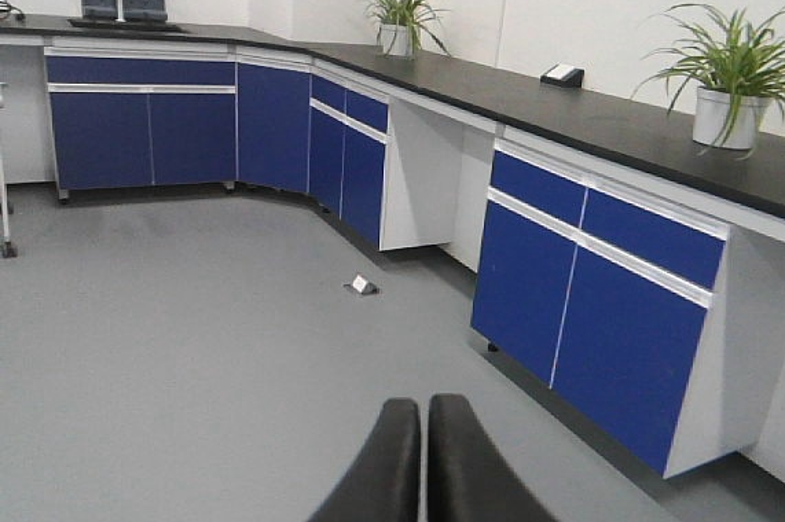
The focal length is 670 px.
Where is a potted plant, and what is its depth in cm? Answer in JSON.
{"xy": [747, 67], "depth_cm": 158.8}
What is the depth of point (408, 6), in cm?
300.1
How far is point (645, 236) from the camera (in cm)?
149.7
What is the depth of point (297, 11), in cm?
318.3
